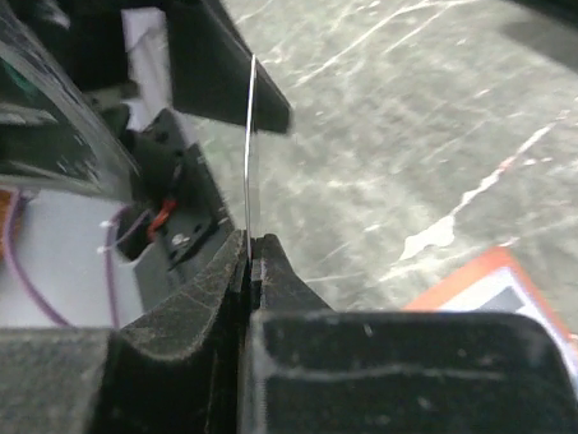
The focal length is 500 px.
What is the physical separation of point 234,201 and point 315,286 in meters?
0.129

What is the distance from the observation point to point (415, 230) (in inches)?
12.46

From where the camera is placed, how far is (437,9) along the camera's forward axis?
362 millimetres

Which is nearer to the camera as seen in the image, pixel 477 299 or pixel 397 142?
pixel 477 299

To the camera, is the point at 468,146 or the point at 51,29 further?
the point at 468,146

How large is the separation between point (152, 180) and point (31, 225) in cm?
35.8

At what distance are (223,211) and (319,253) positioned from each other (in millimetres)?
119

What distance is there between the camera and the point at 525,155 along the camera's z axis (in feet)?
0.938

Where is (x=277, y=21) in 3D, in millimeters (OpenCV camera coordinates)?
(-12, -197, 491)

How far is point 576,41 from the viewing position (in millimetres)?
286

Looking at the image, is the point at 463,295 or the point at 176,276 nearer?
the point at 463,295

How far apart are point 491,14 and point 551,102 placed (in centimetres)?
8.4

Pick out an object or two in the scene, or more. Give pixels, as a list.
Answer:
- card (253, 147)

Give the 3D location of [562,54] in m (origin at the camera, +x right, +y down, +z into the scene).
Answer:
(0.159, -0.095, 0.289)

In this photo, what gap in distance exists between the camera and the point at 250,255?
121mm

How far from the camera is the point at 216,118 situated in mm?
242

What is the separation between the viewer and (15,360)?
0.032 meters

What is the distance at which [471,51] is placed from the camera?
33.1 cm
